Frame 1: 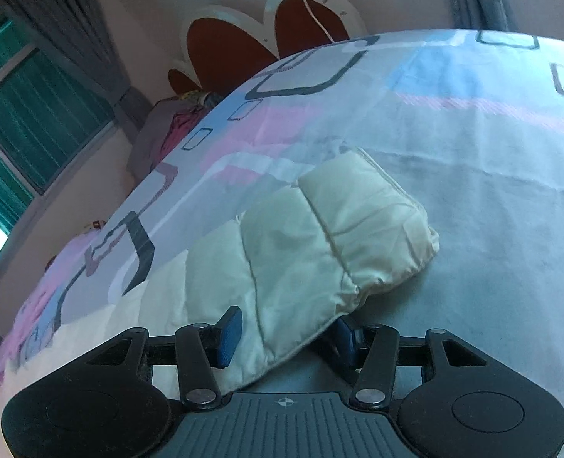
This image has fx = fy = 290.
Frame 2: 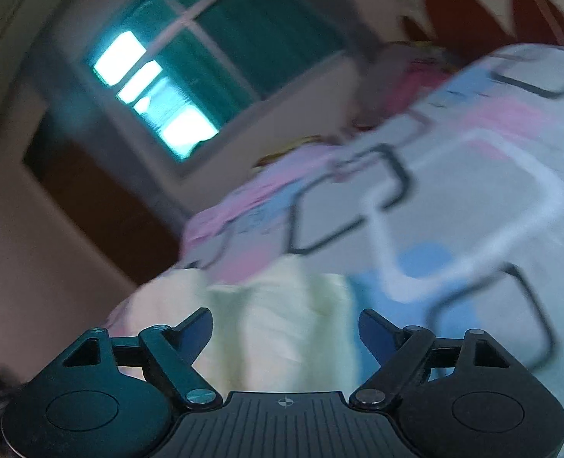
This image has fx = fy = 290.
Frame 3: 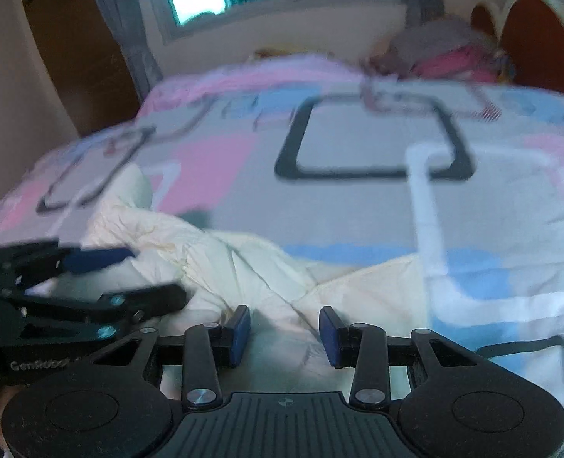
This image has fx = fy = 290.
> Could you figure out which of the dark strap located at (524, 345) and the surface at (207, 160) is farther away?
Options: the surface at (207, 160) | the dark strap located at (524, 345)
the surface at (207, 160)
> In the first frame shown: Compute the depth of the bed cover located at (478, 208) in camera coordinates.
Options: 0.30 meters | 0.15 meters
0.15 meters
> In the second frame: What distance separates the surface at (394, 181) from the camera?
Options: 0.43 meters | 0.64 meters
0.43 meters
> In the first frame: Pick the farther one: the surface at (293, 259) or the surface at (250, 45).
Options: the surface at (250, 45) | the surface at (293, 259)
the surface at (250, 45)
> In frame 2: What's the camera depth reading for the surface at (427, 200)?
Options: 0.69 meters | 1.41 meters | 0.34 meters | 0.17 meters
0.34 meters
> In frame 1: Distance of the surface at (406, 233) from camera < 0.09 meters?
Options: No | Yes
No
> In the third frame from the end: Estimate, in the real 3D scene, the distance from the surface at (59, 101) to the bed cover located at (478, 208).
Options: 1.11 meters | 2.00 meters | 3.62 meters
2.00 meters
